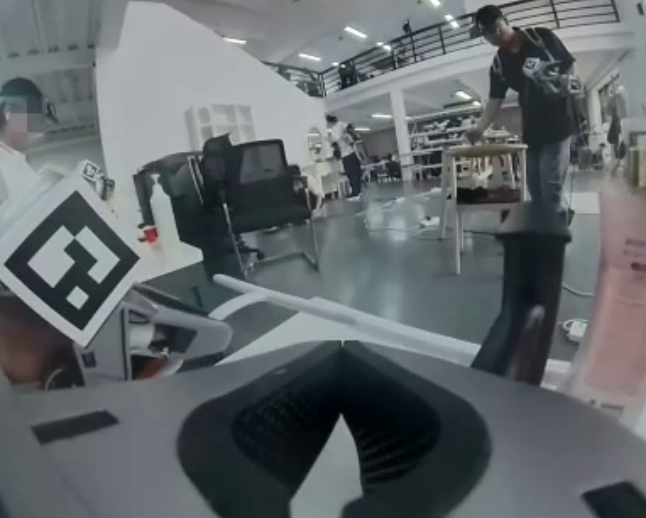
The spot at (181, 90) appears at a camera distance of 2.90 m.
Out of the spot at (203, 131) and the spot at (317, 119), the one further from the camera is the spot at (317, 119).
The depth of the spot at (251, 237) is 3.07 m.
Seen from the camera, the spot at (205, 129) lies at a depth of 3.25 m.
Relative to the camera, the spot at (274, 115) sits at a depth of 4.01 m.
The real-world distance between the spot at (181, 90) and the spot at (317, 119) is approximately 2.73 m.
